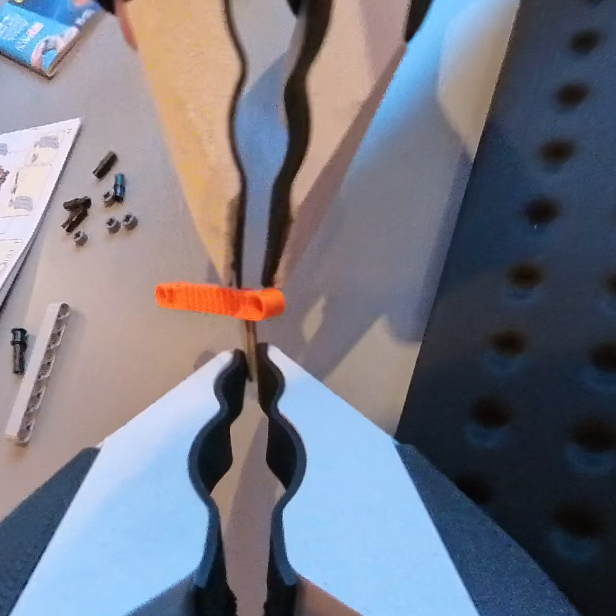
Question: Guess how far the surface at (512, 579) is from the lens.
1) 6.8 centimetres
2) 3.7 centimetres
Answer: 1

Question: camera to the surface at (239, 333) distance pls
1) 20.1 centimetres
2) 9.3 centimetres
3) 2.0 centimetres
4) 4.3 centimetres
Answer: 1

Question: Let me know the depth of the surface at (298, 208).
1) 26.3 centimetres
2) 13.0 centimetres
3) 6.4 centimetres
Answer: 2

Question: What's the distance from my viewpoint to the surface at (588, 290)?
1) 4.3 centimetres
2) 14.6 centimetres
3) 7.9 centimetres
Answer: 2

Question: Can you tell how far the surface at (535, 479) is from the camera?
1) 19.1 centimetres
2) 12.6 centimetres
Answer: 2

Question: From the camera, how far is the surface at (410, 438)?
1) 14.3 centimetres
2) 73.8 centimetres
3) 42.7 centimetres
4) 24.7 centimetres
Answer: 1

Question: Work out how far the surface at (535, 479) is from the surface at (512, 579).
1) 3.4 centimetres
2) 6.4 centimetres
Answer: 2

